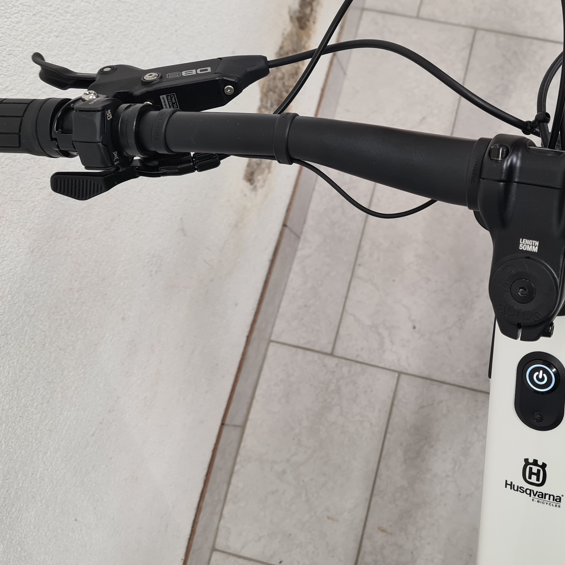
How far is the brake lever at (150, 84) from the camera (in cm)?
45.2
